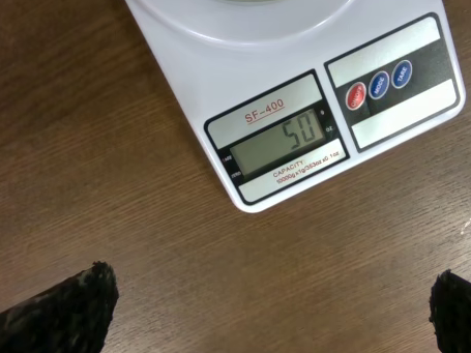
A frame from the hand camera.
Lining up with the white scale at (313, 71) — what's the left/right and up/down move for the gripper (inches)? Reply in plain English.
Depth aside, aligning with the white scale needs a move of 0.7in to the right and 1.6in up.
Lining up with the grey display — what's the left/right and up/down move for the gripper (inches)? Reply in plain English.
Depth aside, aligning with the grey display needs a move of 0.3in to the right and 0.2in up.
Quick one: depth of the grey display (inches)? Reply in plain English.
The grey display has a depth from the camera of 7.5in.
Quick one: depth of the white scale (inches)? Reply in plain English.
The range from the camera to the white scale is 7.1in.
